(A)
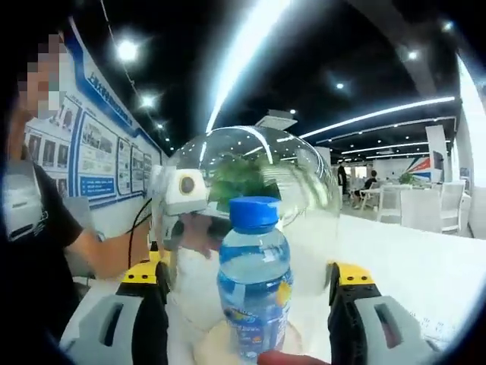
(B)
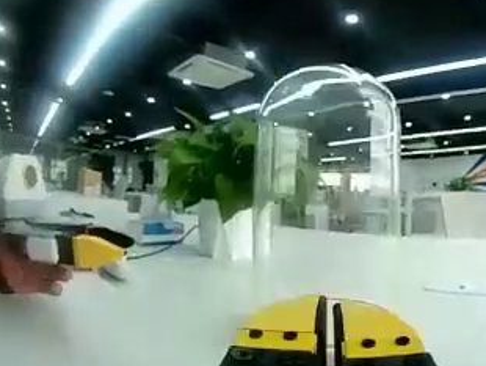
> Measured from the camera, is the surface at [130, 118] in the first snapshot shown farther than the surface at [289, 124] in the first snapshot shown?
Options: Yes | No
No
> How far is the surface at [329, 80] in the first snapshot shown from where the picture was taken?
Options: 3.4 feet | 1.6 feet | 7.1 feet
7.1 feet
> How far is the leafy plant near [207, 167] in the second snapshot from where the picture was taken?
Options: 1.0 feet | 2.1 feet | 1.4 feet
2.1 feet
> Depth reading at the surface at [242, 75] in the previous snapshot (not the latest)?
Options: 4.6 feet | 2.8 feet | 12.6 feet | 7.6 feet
7.6 feet
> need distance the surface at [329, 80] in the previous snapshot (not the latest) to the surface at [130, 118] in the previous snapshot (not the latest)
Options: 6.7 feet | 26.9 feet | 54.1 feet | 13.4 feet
13.4 feet
